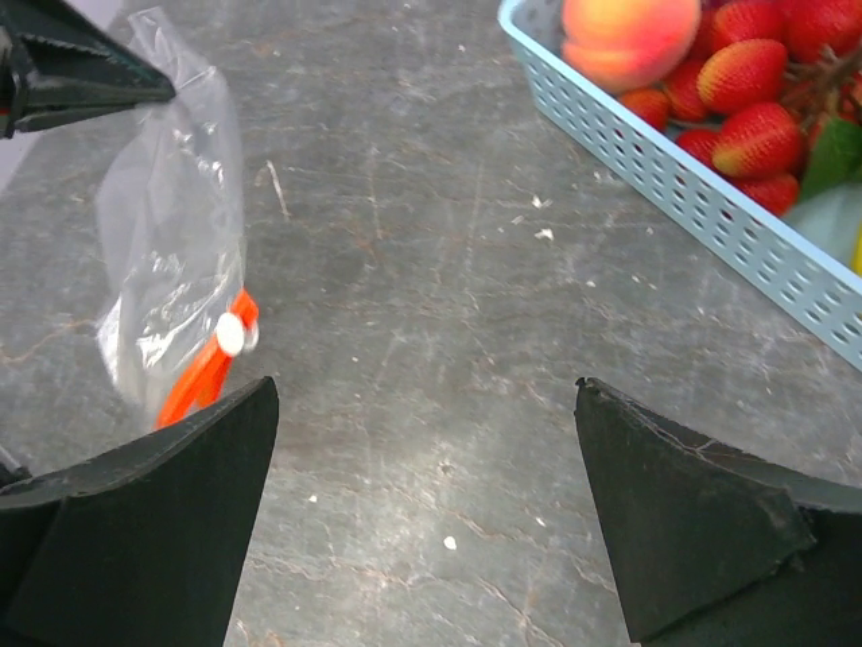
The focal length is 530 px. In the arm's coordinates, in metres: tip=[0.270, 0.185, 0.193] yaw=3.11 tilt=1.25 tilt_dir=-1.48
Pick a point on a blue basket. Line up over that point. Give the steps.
Blue basket: pixel (791, 270)
Where the gripper would land: (533, 451)
Offset right in the image ≈ 0.135 m
Offset up in the image ≈ 0.071 m
Image right, in the arm's axes = (cos(yaw), sin(yaw)) = (cos(3.11), sin(3.11)) = (-1.000, 0.032)
Image up, in the arm's axes = (-sin(yaw), cos(yaw)) = (-0.032, -1.000)
Move = offset right * image right + offset up * image up = 0.135 * (-1.000, 0.032) + 0.071 * (-0.032, -1.000) = (-0.137, -0.067) m
New position = tip + move = (0.270, 0.185) + (-0.137, -0.067) = (0.133, 0.118) m
Distance to move = sqrt((-0.137)^2 + (-0.067)^2) = 0.153 m
Lined up to begin with (within 0.02 m)? 0.153 >= 0.02, so no
